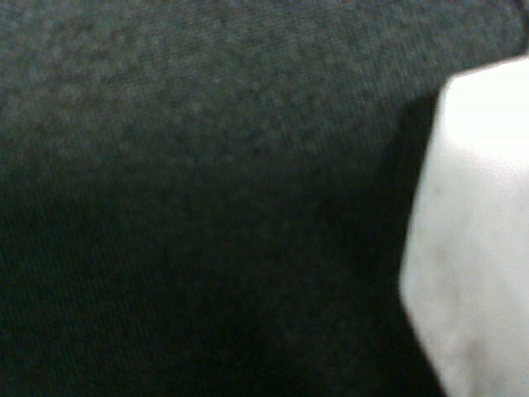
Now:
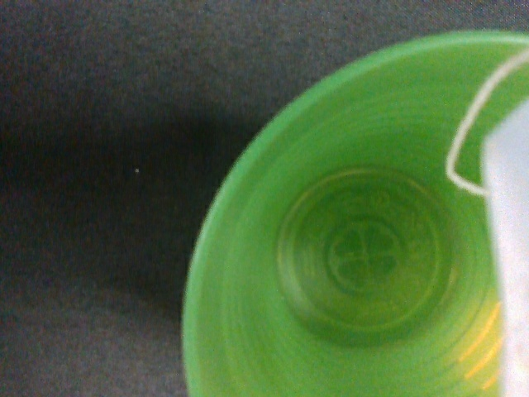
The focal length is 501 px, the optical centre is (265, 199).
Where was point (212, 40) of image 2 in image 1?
out of view
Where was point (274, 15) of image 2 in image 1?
out of view
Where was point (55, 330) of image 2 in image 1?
out of view
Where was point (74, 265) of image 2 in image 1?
out of view
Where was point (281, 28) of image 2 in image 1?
out of view
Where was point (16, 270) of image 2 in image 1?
out of view
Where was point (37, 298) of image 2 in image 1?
out of view
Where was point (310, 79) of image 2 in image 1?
out of view
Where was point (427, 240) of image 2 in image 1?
out of view
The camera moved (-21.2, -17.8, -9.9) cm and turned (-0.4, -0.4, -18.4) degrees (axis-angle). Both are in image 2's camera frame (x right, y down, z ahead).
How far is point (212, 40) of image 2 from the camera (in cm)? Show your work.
Match in image 1: out of view, so can't triangulate
Depth by eye: about 14.7 cm
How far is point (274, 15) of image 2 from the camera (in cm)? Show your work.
Match in image 1: out of view, so can't triangulate
Depth by eye: about 14.7 cm
